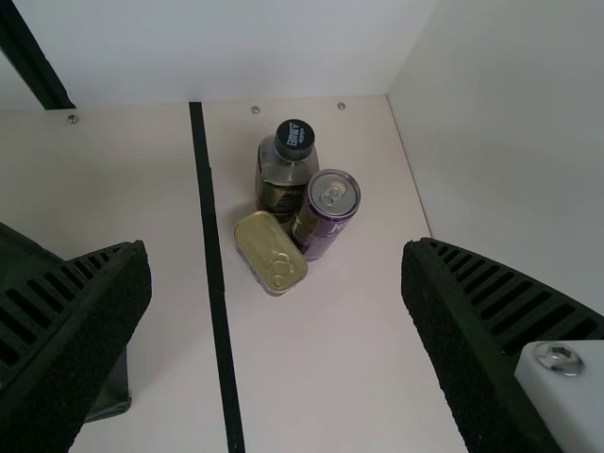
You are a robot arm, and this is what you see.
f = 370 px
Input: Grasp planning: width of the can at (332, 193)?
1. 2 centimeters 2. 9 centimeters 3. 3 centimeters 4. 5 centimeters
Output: 4
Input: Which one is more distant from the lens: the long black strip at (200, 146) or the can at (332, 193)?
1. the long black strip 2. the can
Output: 1
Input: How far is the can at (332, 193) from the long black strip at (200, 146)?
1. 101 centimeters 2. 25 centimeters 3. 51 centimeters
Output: 2
